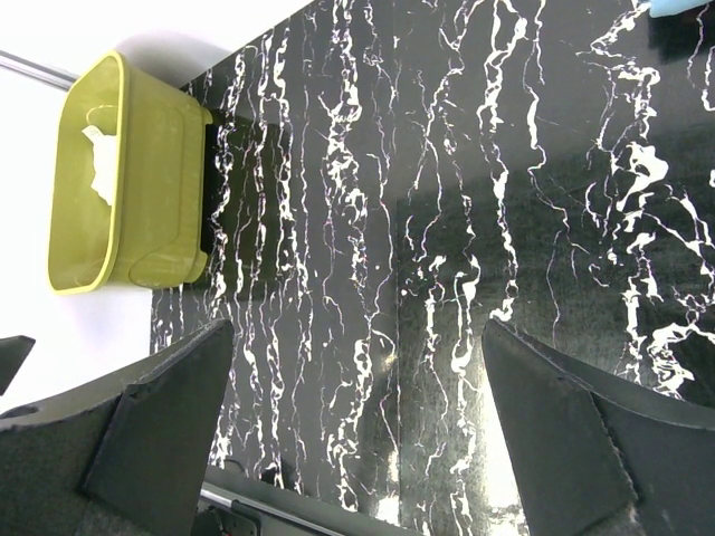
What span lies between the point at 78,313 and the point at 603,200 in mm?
861

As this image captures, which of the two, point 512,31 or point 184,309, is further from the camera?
point 184,309

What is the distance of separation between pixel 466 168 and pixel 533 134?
7.3cm

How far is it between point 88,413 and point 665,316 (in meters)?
0.394

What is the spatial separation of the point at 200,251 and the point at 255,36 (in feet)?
1.228

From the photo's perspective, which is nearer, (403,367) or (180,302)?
(403,367)

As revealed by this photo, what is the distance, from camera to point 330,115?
23.65 inches

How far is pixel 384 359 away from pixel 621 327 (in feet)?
0.805

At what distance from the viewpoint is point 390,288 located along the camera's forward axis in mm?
511

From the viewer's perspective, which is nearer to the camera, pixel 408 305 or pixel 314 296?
pixel 408 305

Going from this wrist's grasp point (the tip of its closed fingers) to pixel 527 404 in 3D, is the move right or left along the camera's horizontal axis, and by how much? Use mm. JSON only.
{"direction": "right", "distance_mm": 44}

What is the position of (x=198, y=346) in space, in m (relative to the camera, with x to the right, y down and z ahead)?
(-0.044, 0.020, 0.119)

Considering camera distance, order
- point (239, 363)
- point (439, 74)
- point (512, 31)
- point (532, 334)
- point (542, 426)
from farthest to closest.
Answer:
point (239, 363), point (439, 74), point (512, 31), point (532, 334), point (542, 426)

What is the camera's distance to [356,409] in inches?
20.69

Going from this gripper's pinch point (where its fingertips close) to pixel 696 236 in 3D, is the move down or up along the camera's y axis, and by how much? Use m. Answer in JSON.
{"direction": "up", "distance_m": 0.048}

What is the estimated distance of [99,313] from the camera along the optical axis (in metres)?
0.829

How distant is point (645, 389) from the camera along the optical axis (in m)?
0.087

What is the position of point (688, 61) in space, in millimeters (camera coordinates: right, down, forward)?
(264, -170, 349)

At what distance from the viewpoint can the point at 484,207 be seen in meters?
0.448

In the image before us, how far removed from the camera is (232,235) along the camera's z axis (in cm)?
71.6

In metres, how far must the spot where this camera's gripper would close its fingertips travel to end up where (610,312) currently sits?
0.305

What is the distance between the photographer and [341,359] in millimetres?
548

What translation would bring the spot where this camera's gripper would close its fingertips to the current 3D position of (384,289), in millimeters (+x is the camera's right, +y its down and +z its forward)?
(29, 1, 367)

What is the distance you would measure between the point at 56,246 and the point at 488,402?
0.782 metres

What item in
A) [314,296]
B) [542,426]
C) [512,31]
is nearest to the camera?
[542,426]

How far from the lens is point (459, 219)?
0.464m

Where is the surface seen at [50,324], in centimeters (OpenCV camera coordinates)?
(-55.5, 9.2, 77.1)
